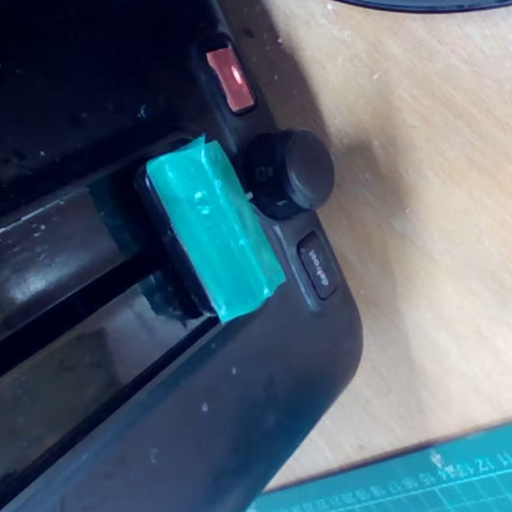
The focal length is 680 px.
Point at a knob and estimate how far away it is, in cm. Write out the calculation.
Pixel: (289, 173)
Edges: (275, 132), (301, 211)
Size in the image = sqrt((301 - 275)**2 + (211 - 132)**2) = 83 px
Physical size ~ 3.3 cm
Depth = focal length * physical size / size in the image = 680 * 3.3 / 83 = 27.0 cm
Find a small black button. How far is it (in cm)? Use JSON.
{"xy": [313, 251], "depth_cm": 30.8}
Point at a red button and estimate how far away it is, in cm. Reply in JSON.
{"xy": [223, 61], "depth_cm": 27.9}
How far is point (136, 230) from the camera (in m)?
0.238
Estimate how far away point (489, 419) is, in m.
0.367
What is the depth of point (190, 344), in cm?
24.9
